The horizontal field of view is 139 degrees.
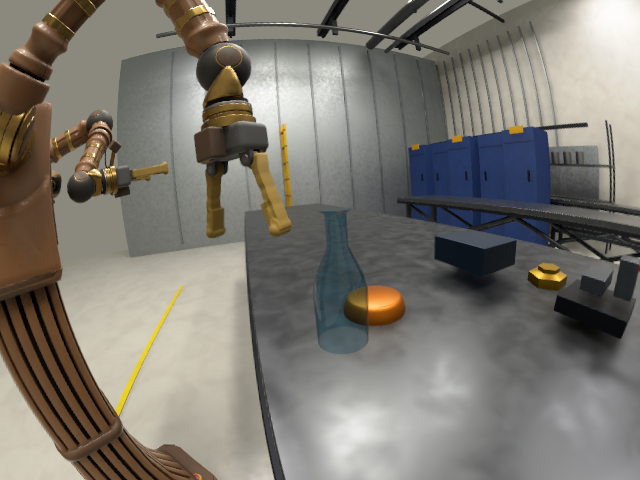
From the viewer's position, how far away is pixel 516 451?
0.131 m

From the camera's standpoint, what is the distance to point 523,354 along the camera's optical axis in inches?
10.03

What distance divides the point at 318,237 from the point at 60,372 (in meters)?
1.047

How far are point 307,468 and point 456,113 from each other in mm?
8633

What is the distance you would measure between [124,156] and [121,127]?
2.493 ft

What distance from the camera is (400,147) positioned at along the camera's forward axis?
6.852 m

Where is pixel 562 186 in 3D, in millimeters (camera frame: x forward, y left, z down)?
(3842, -5168, -1140)

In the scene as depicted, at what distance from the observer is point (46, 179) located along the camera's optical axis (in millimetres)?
286

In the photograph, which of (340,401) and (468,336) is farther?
(468,336)

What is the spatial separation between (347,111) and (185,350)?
6.345 m

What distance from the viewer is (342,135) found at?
6334 mm

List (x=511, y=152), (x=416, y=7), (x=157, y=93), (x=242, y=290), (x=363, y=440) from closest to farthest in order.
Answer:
(x=363, y=440), (x=242, y=290), (x=511, y=152), (x=416, y=7), (x=157, y=93)

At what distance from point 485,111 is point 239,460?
8.073 meters

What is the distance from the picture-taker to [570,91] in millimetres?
3036

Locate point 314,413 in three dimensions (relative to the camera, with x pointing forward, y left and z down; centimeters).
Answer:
(23.4, 0.6, 18.1)

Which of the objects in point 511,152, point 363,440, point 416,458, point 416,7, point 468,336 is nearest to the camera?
point 416,458

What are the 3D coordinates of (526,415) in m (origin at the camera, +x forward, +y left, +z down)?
(0.165, -0.209, 0.177)

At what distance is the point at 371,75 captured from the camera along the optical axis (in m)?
6.193

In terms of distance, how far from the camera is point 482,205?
8.054ft

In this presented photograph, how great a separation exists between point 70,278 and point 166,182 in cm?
316.9

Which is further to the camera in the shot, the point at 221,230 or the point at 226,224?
the point at 226,224

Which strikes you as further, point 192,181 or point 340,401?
point 192,181

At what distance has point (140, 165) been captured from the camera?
16.583 ft
